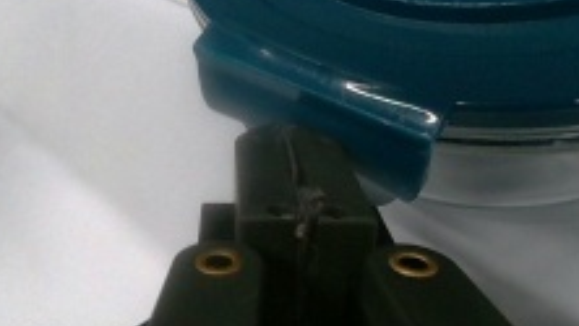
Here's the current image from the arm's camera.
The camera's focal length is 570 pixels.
[request] Camera-to-pixel (19,87) range? A rough figure will do.
[reply] 24 cm
[request] Let me know whether pixel (546,249) is farther from the camera than 9 cm.
[reply] Yep
[request] Which has more distance from the camera: pixel (27,27) or pixel (423,113)?
[reply] Pixel (27,27)
